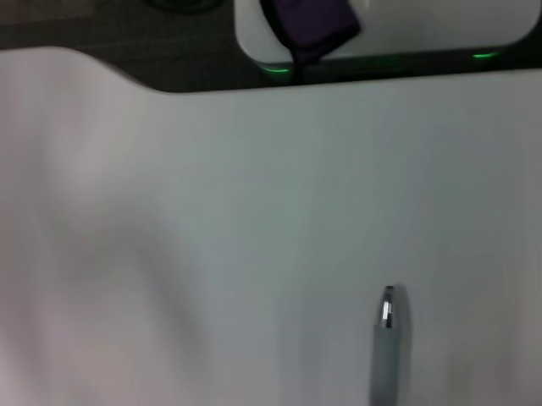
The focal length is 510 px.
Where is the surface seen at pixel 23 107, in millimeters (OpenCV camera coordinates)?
(-116, -46, 249)

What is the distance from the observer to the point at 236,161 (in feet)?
0.77

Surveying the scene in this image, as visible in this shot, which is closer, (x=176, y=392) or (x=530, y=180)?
(x=530, y=180)

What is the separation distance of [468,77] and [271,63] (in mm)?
594

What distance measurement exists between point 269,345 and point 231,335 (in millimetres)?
18

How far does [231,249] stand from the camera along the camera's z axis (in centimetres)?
23.8

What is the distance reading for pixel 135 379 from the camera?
0.25m

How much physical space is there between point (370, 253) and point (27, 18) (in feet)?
3.65

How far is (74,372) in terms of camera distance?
0.26 meters

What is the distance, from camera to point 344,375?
0.774ft

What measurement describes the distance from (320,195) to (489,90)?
0.08m

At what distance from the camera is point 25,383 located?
265 millimetres

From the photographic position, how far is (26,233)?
0.838 ft

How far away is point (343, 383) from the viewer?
0.775 ft

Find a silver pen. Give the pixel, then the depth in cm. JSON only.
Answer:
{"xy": [387, 342], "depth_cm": 22.5}

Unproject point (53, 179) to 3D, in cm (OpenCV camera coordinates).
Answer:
(-10.2, -1.2, 25.0)

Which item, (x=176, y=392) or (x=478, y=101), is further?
(x=176, y=392)

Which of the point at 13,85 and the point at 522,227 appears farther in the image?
the point at 13,85
